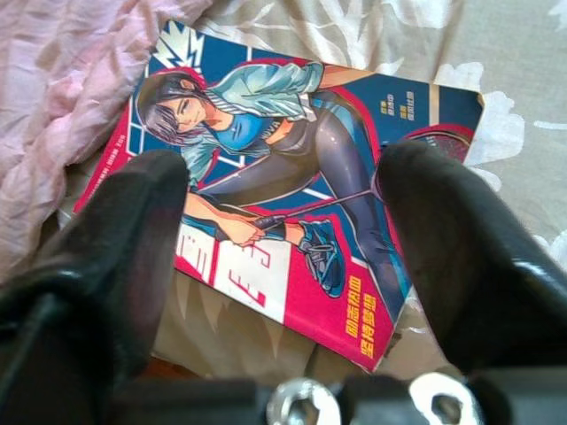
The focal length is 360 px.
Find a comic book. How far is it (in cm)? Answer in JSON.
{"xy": [280, 136], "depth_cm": 21.3}
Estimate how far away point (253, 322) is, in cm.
20.3
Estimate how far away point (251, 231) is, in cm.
20.4
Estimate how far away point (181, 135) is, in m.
0.23
